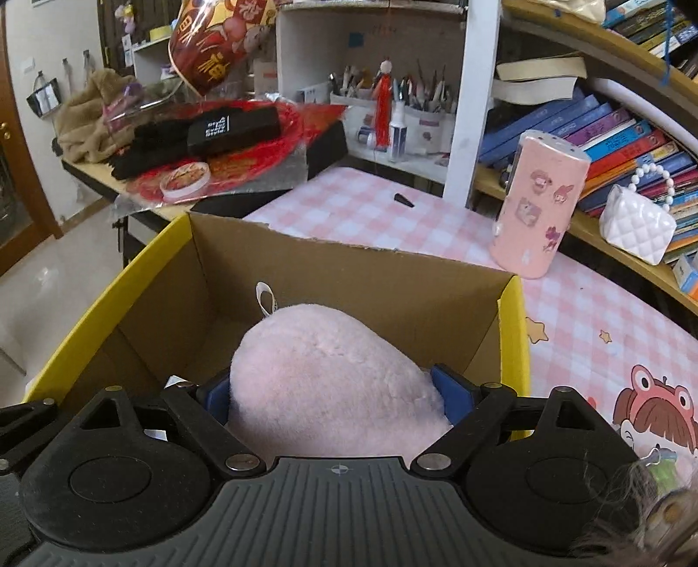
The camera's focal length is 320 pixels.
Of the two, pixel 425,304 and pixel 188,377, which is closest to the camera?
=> pixel 425,304
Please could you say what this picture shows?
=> It shows a black gripper at an open box containing a fluffy pink object, in a room with a checked table cover and bookshelves.
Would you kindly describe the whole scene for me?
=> A black gripper reaches over an open cardboard box with yellow edges that holds a fluffy pink object. The box is by a table with a pink and white checked cover, where a pink cylindrical container stands. Behind it are shelves of books, a compartment with pens, and another surface piled with dark cloth and red items.
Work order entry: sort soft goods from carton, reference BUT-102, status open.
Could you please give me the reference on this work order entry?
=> The reference is BUT-102.
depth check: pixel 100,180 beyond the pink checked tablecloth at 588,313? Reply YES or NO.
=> YES
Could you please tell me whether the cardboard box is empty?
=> No, there is a soft, fluffy pink object inside it.
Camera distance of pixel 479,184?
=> about 0.443 meters
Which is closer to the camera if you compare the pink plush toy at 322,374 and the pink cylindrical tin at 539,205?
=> the pink plush toy
